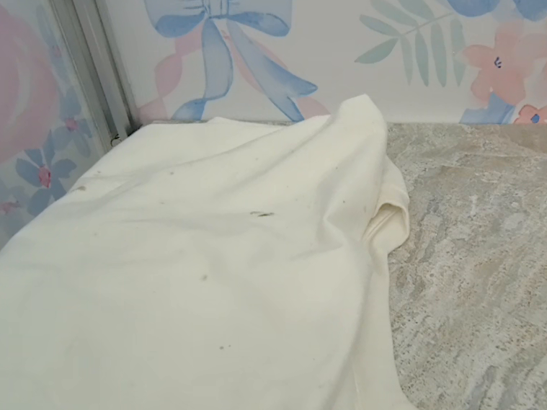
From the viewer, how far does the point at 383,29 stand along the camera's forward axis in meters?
0.443

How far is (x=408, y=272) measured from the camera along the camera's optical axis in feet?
0.921

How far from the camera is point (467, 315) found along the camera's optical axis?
248 mm

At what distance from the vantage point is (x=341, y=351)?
0.209 meters

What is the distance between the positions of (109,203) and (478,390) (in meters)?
0.244

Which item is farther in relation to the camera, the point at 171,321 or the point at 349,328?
the point at 171,321

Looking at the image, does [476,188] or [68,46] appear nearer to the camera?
[476,188]

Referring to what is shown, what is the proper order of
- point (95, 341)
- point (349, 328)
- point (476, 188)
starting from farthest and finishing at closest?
point (476, 188) → point (95, 341) → point (349, 328)

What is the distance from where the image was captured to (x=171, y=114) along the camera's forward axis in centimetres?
54.4

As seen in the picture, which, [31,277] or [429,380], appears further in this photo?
[31,277]

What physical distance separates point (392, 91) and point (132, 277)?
1.005 feet

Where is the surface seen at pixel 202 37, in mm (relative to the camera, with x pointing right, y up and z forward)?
(-62, 150, 493)

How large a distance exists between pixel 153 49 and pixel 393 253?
33.4 centimetres

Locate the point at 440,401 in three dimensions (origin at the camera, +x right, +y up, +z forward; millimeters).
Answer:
(78, -86, 211)

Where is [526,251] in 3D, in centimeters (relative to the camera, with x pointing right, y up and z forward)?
(15.9, -2.8, 27.9)

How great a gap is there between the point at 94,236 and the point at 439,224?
0.697 ft

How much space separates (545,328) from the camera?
0.759ft

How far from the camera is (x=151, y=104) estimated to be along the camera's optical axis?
544 millimetres

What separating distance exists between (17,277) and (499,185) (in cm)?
31.0

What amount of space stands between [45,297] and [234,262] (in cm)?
9.4

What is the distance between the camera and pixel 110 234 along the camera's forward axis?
30.5 cm

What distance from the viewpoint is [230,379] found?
0.693 feet

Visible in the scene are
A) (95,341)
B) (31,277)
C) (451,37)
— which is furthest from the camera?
(451,37)
